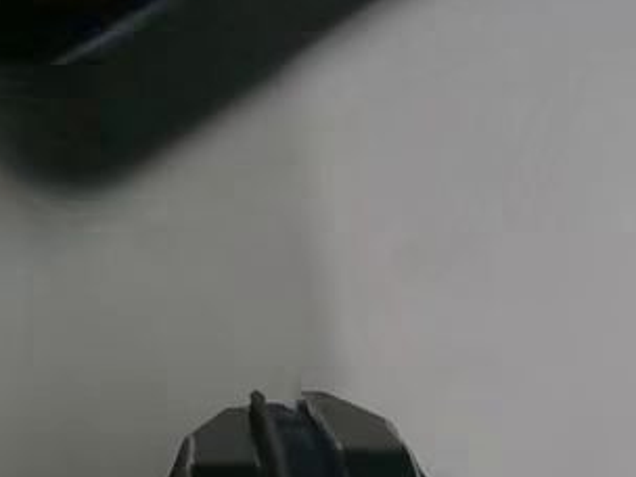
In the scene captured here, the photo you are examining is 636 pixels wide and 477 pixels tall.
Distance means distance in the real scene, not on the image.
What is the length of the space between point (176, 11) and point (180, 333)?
0.037m

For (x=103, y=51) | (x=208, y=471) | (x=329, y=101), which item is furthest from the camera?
(x=329, y=101)

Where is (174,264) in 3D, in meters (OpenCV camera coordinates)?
(-0.018, 0.003, 0.103)

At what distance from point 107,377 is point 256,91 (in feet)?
0.146

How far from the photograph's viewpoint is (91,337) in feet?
0.319

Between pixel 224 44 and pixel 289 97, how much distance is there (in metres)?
0.014

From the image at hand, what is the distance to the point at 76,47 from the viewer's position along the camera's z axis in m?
0.088

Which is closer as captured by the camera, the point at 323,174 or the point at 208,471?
the point at 208,471

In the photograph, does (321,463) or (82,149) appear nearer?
(321,463)

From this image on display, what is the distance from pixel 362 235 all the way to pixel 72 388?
4.1 cm

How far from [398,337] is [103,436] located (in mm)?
37

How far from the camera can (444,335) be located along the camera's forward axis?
0.332 feet

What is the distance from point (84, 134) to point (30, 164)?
1.3 centimetres

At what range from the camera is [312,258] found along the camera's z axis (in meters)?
0.105

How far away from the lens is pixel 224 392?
0.312 feet

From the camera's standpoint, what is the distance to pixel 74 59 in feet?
0.291

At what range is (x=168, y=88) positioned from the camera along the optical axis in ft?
0.334

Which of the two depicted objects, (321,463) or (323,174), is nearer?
(321,463)

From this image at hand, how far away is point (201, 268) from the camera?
4.04 inches

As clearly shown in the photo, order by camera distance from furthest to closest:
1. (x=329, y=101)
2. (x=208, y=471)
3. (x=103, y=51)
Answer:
(x=329, y=101)
(x=103, y=51)
(x=208, y=471)

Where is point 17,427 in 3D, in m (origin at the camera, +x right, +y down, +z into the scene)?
(-0.035, 0.022, 0.091)

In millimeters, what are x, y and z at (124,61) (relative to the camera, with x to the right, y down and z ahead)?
(-22, -20, 94)

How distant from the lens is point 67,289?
0.101 metres
